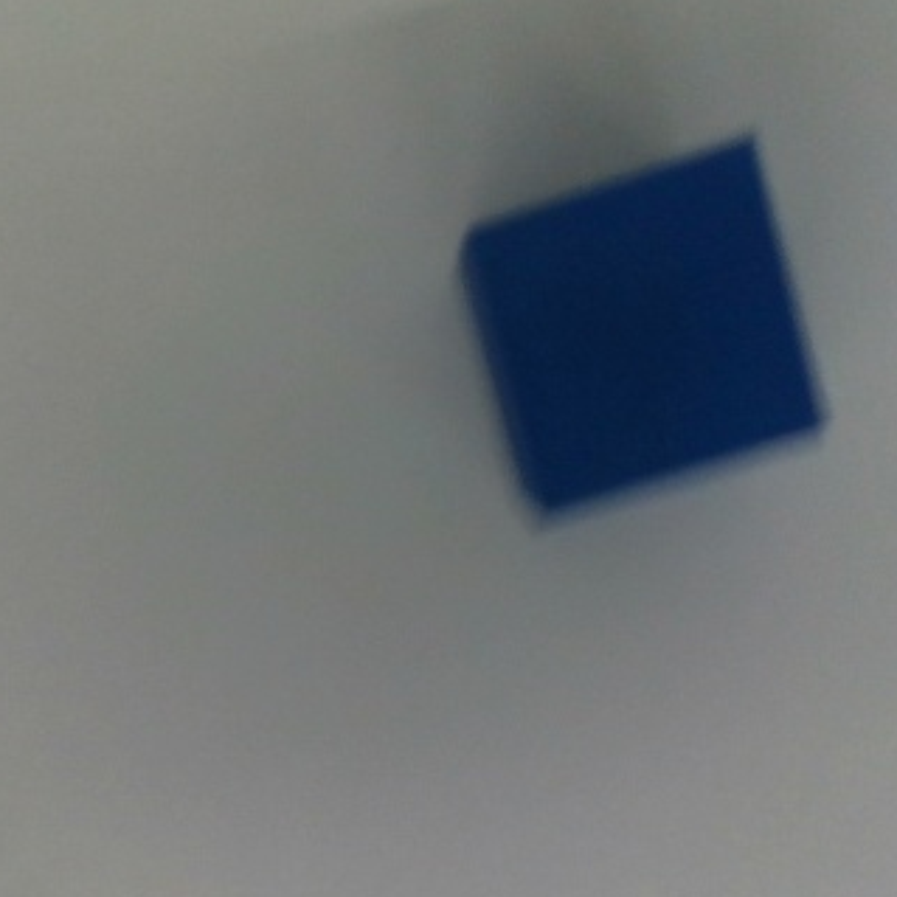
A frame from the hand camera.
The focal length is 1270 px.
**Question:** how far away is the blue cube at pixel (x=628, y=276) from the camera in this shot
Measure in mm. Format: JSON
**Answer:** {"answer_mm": 211}

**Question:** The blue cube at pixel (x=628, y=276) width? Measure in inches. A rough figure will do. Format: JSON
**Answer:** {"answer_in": 2}

